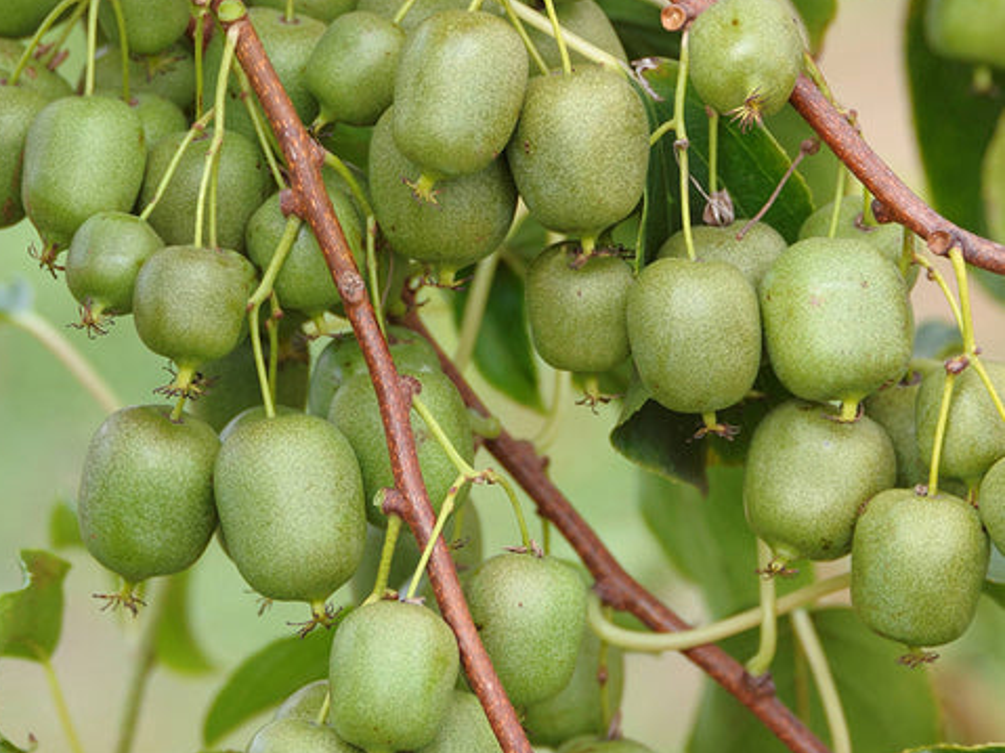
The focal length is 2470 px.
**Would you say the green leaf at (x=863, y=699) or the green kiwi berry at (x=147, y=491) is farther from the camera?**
Farther: the green leaf

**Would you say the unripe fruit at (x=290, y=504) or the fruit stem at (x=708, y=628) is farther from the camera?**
Farther: the fruit stem

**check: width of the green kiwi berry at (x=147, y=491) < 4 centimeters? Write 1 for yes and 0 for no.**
1

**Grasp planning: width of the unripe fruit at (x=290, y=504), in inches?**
That'd be about 0.8 inches.

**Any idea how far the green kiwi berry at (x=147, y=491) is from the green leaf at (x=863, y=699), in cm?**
That's roughly 15.9 centimeters.

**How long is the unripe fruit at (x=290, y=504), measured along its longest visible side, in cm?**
Roughly 2.9 centimeters at its longest.

